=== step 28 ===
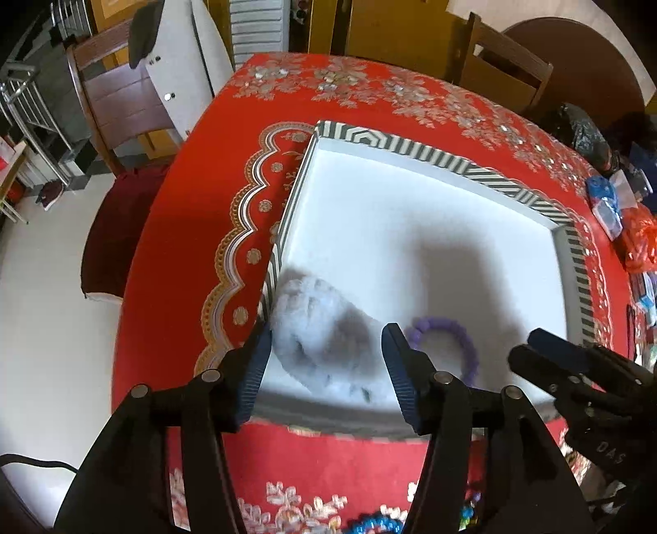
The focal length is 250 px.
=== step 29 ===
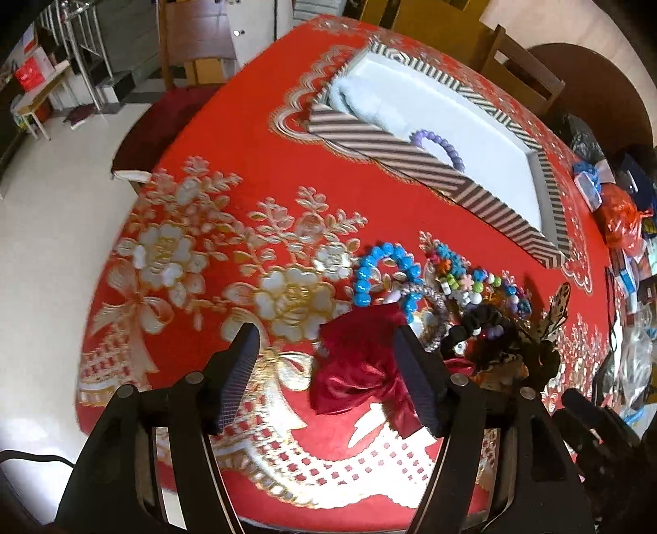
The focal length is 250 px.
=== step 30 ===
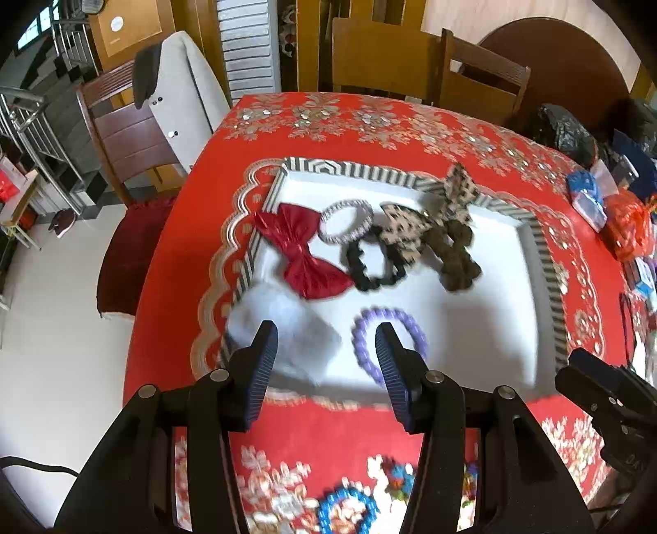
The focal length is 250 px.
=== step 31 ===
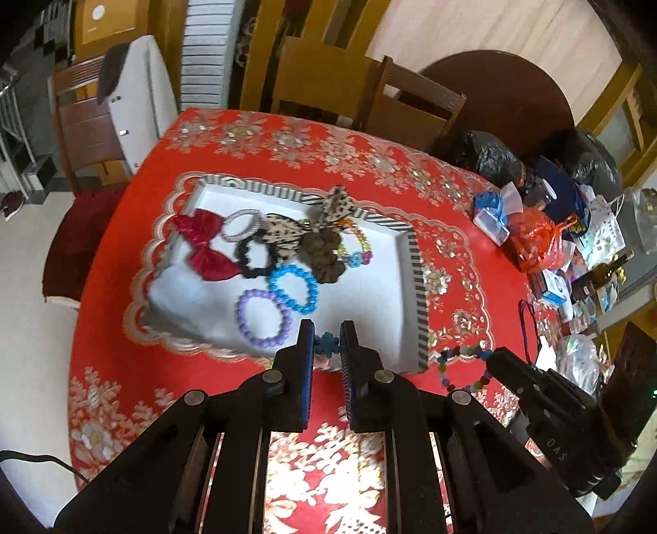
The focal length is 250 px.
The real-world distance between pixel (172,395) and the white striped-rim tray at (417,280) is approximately 34.2 cm.
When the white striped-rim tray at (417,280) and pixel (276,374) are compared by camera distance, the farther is the white striped-rim tray at (417,280).
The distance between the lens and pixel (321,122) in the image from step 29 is 19.1 cm.
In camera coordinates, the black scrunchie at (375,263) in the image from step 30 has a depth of 23.7 cm.
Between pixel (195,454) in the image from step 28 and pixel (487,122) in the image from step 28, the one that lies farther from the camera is pixel (487,122) in the image from step 28.
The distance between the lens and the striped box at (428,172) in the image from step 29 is 19.6 cm.
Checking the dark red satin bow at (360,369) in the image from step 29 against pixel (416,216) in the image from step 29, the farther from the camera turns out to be pixel (416,216) in the image from step 29.
